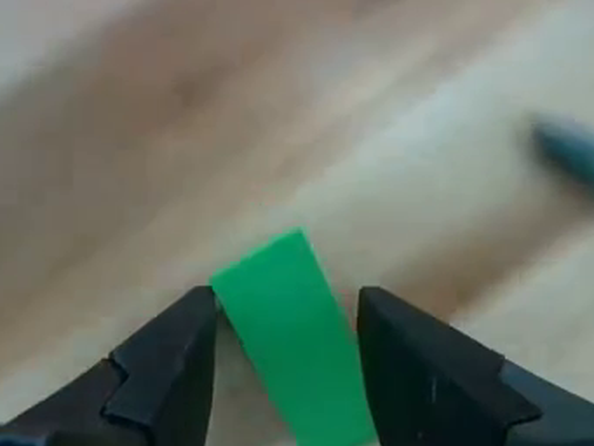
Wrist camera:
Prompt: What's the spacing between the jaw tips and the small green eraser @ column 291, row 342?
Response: 0.5 cm

